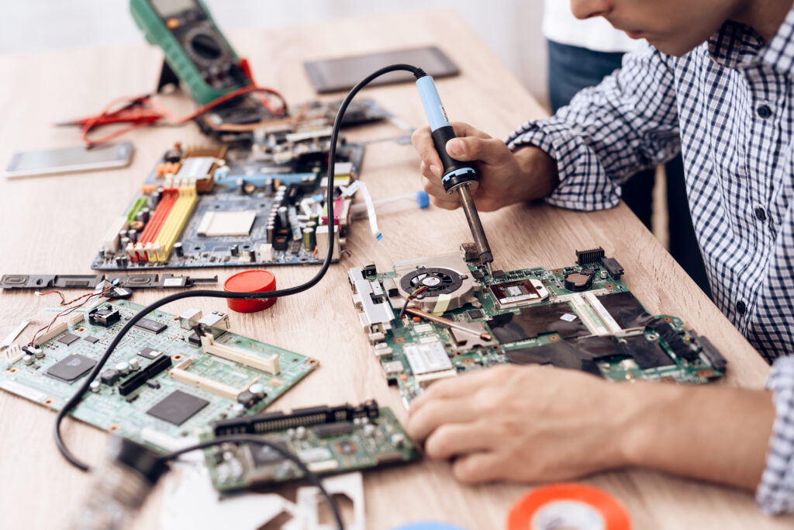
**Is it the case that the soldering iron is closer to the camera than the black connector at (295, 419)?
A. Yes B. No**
B

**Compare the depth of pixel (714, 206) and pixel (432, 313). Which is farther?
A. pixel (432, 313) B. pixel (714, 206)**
B

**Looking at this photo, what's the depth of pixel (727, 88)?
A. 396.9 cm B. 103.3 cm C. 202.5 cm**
B

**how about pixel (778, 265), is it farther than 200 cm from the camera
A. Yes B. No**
B

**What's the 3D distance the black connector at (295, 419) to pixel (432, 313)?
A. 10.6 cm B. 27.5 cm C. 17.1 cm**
C

